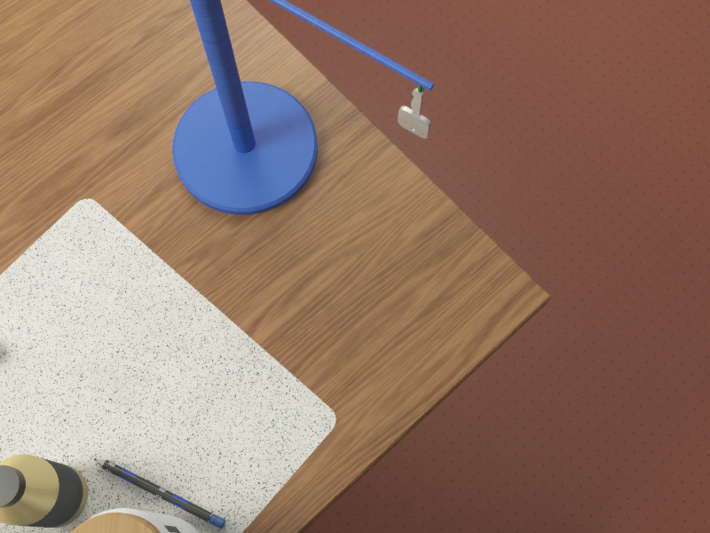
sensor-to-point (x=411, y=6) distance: 171.9 cm
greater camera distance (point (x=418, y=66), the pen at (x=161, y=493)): point (x=418, y=66)
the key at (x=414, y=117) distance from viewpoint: 56.9 cm
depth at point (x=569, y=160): 160.8 cm
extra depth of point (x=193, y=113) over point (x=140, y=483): 11.0 cm
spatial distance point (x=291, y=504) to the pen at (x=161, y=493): 11.3 cm
